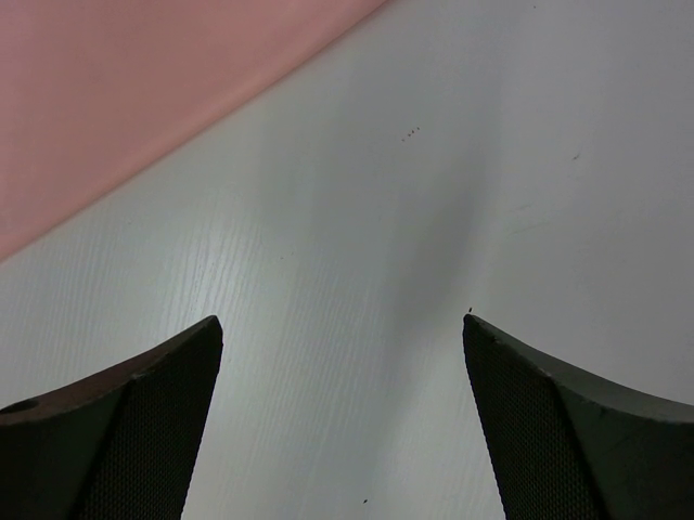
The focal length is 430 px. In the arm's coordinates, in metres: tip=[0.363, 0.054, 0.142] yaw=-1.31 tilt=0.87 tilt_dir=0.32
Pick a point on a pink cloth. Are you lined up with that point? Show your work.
Pink cloth: pixel (110, 81)
Where the gripper would land, going straight down: (354, 293)
Gap right in the picture ≈ -0.167 m
Gap up in the picture ≈ 0.146 m
Picture right, in the arm's axes = (cos(yaw), sin(yaw)) = (cos(-1.31), sin(-1.31)) = (0.258, -0.966)
Picture up, in the arm's axes = (-sin(yaw), cos(yaw)) = (0.966, 0.258)
Move = gap right · picture right + gap up · picture up = -0.167 · (0.258, -0.966) + 0.146 · (0.966, 0.258) = (0.098, 0.199) m
New position = tip + move = (0.363, 0.054) + (0.098, 0.199) = (0.461, 0.253) m
Length of the move = √(0.098² + 0.199²) = 0.222 m
Lined up (within 0.02 m)? 0.222 ≥ 0.02, so no
